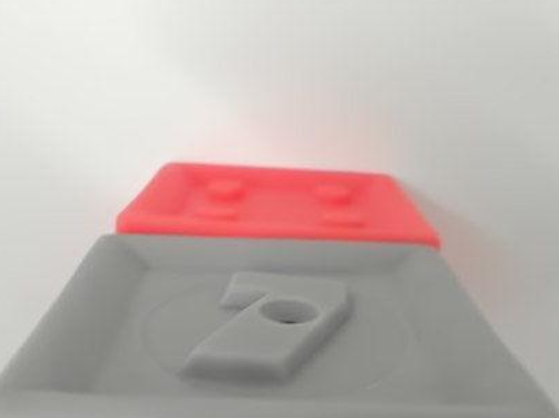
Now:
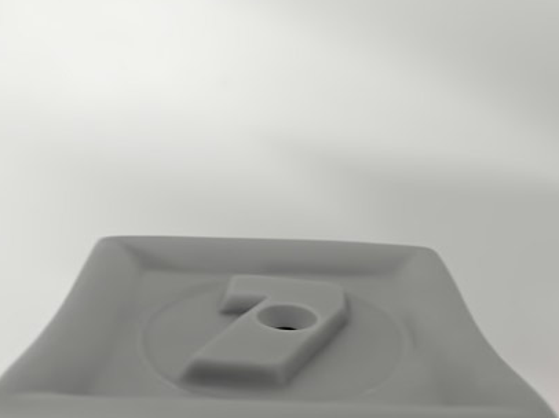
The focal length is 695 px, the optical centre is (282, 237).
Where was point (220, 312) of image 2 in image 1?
moved
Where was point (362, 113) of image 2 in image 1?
out of view
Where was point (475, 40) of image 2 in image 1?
out of view
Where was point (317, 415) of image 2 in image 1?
moved
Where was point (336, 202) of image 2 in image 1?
out of view
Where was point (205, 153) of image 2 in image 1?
out of view
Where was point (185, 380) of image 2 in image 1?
moved
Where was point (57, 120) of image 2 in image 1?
out of view
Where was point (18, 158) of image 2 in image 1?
out of view
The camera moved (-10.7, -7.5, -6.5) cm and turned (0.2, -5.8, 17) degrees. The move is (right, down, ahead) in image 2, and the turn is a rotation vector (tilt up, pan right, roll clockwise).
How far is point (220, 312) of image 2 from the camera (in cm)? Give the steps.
Match in image 1: it moved, so can't triangulate
Depth by eye ≈ 9.2 cm
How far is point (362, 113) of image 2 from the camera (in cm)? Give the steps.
Match in image 1: out of view, so can't triangulate
Depth by eye ≈ 19.7 cm
